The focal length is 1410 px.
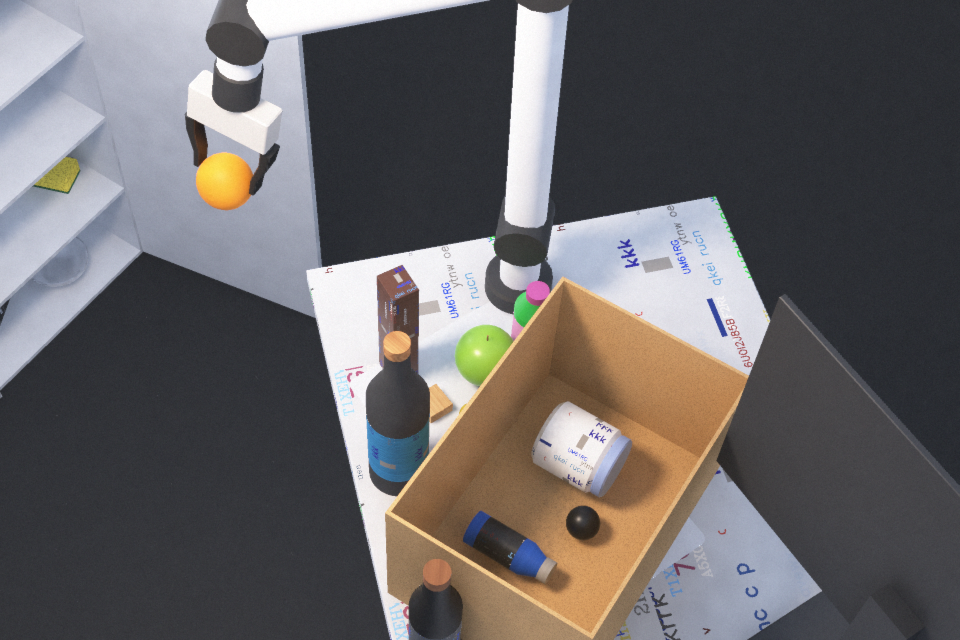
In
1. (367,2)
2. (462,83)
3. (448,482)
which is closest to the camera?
(367,2)

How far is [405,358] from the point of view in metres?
1.558

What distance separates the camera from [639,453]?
182.6 centimetres

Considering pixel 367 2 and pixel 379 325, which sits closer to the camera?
pixel 367 2

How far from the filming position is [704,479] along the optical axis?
1715mm

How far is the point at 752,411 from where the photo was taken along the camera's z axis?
1.532 meters

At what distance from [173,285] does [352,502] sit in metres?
0.659

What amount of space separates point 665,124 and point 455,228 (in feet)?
1.967

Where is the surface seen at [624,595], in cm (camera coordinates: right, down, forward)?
(15.7, 30.0, 153.3)

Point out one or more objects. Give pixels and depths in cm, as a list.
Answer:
- bottle (396, 418): 162.2 cm

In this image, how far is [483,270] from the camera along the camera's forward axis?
198.3 cm

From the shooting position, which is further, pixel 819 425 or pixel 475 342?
pixel 475 342

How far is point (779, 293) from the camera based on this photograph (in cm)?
311.5

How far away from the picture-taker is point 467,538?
1716mm

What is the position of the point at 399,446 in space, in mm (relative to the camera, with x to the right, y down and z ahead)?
(-96, 150, 1672)

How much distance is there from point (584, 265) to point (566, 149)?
136.6cm

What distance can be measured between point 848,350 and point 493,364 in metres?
1.446

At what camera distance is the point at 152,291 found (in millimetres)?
3047
